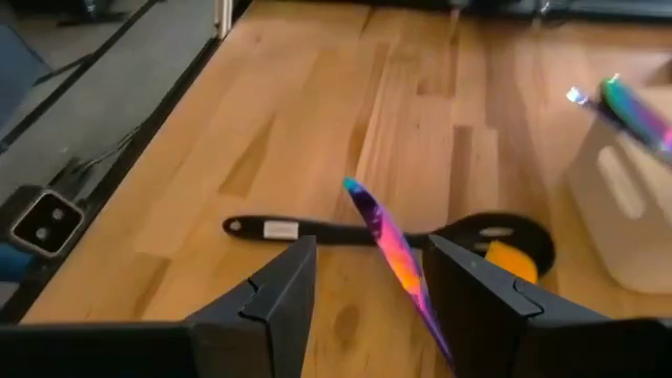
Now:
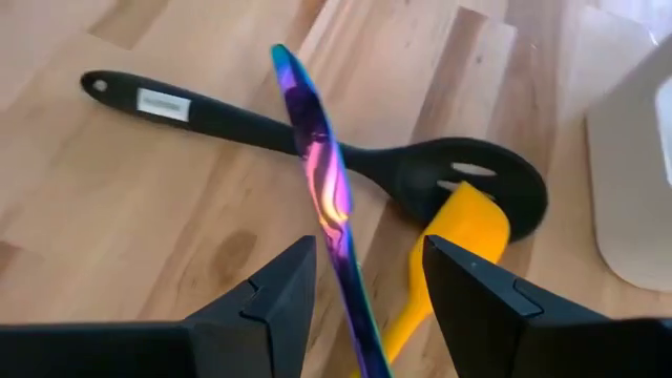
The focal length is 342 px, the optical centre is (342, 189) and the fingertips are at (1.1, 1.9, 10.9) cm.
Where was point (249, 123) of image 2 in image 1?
[339, 230]
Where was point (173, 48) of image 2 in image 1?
[273, 191]
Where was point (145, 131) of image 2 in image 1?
[268, 250]
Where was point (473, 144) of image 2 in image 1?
[490, 214]
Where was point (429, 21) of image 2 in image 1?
[437, 135]
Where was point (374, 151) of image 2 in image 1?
[424, 233]
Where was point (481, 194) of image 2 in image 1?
[508, 247]
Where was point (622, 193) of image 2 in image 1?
[606, 229]
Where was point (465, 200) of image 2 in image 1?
[498, 253]
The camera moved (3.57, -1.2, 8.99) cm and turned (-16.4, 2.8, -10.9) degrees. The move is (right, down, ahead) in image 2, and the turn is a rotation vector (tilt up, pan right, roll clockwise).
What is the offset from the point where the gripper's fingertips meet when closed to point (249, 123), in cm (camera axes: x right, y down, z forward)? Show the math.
Match in image 1: (339, 230)
Lens distortion: small
Corrected for the turn = (339, 230) rotated by (16.4, -2.8, 10.9) degrees = (324, 129)
Shift in x = 324 − 249 = 75 px
Pixels from centre = 324 − 342 = -18 px
Depth = (focal length × move right − pixels from centre × move ahead) ÷ shift = (342 × 3.57 − (-18) × 8.99) ÷ 75 = (1220.94 − (-161.82)) ÷ 75 = 1382.76 ÷ 75 = 18.4 cm
Right of the camera = (x − centre x) × depth ÷ focal length = (249 − 342) × 18.4 ÷ 342 = -5.0 cm
Down from the camera = (y − centre y) × depth ÷ focal length = (123 − 189) × 18.4 ÷ 342 = -3.6 cm
From the fingertips = (right, down, depth) − fingertips = (-5.0, -3.6, 18.4) − (1.1, 1.9, 10.9) = (-6.1, -5.5, 7.5) cm
Between the fingers? no
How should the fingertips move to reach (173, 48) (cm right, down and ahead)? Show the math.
Match in image 1: (273, 191)
Lens distortion: small
Corrected for the turn = (273, 191) rotated by (16.4, -2.8, 10.9) degrees = (262, 75)
Shift in x = 262 − 173 = 89 px
Pixels from centre = 262 − 342 = -80 px
Depth = (focal length × move right − pixels from centre × move ahead) ÷ shift = (342 × 3.57 − (-80) × 8.99) ÷ 89 = (1220.94 − (-719.2)) ÷ 89 = 1940.14 ÷ 89 = 21.8 cm
Right of the camera ≈ -10.9 cm
Down from the camera ≈ -9.1 cm
From the fingertips = (right, down, depth) − fingertips = (-10.9, -9.1, 21.8) − (1.1, 1.9, 10.9) = (-12.0, -11.0, 10.9) cm
Between the fingers? no
